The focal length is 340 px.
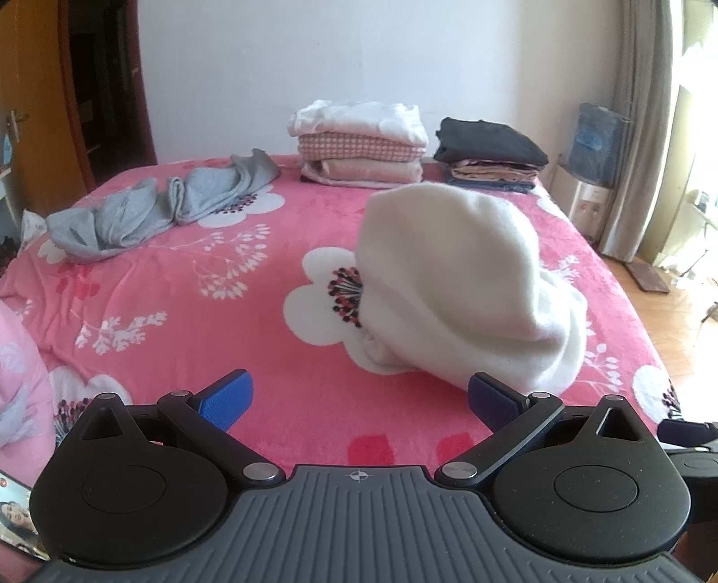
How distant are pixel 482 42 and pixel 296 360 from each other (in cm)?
158.9

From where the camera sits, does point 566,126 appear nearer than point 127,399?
No

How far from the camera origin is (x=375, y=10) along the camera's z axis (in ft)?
3.638

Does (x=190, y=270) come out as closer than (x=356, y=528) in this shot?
No

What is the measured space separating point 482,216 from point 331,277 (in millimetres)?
249

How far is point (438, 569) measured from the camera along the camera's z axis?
0.037m

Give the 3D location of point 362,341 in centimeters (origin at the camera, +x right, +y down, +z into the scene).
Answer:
(0.2, 5.6, 40.5)

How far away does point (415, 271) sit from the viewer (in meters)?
0.350

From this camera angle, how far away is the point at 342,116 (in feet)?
2.085

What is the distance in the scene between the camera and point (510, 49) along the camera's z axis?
1.147m

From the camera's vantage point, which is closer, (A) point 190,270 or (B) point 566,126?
(A) point 190,270

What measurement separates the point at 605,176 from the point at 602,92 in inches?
18.73

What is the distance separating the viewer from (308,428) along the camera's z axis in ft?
1.033

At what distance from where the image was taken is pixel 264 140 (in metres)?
1.580

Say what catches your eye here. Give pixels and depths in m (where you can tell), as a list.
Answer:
- crumpled grey garment [162,206]: 0.603 m
- fluffy white garment [462,287]: 0.312 m
- pink sleeve [18,386]
- pink flowered bedspread [225,323]: 0.411 m

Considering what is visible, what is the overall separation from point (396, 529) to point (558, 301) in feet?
1.058

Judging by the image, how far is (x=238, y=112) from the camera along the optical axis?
1.476 m

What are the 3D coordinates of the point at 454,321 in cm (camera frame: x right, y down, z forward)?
(9.1, 2.6, 31.9)
